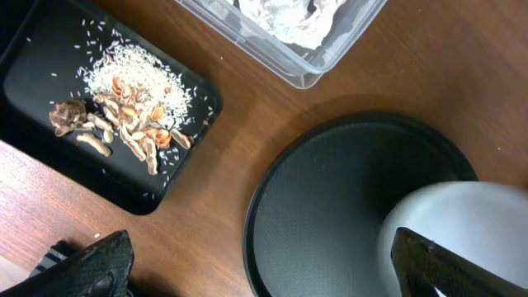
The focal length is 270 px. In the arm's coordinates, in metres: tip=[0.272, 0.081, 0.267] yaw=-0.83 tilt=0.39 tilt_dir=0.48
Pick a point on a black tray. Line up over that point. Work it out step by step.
Black tray: pixel (41, 54)
Where the gripper would land: (243, 156)
Offset right in the image ~ -0.250 m
Offset up in the image ~ 0.128 m
Image right, in the arm's axes = (cos(yaw), sin(yaw)) = (cos(-0.83), sin(-0.83)) = (0.675, -0.738)
Image up, in the arm's axes = (-sin(yaw), cos(yaw)) = (0.738, 0.675)
Move = offset right * image right + offset up * image up = -0.250 * (0.675, -0.738) + 0.128 * (0.738, 0.675) = (-0.074, 0.271) m
Goal = tip + move = (0.272, 0.081) + (-0.074, 0.271) = (0.198, 0.352) m
Distance to move = sqrt((-0.074)**2 + 0.271**2) = 0.281 m
Lined up already (within 0.02 m)? 0.281 >= 0.02, so no
